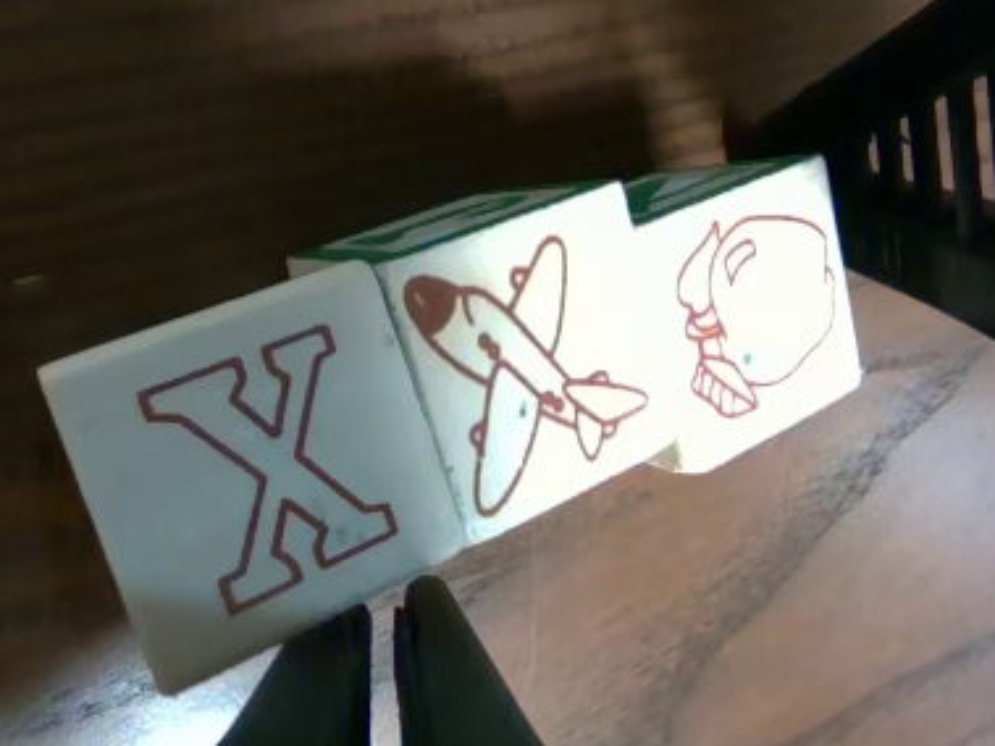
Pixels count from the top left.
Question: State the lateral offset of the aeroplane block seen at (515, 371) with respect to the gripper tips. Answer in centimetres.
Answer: 1.4 right

